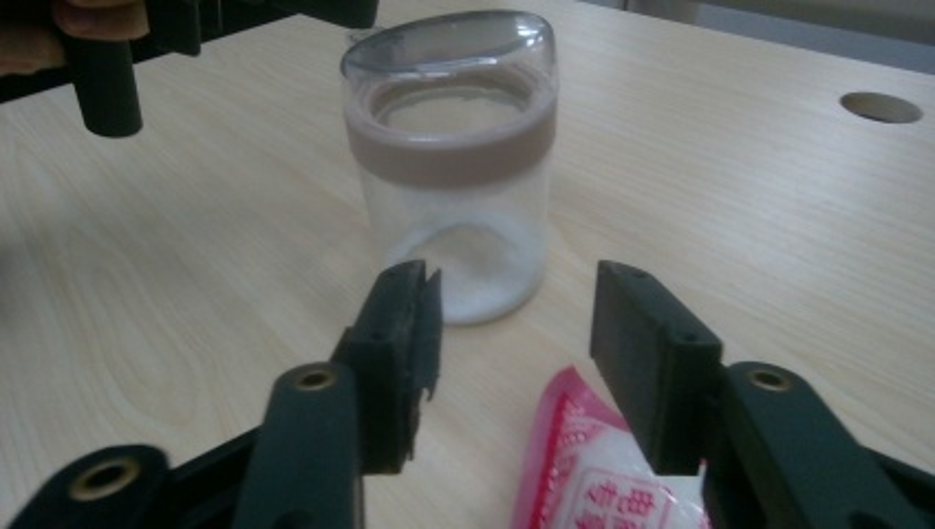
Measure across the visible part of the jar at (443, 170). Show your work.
Physical size ≈ 6.9 cm
Endpoints: (359, 178), (548, 161)
Size in the image = √((548 − 359)² + (178 − 161)²) = 190 px
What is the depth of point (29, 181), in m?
0.32
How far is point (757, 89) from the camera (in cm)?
36.2
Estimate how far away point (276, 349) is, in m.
0.21
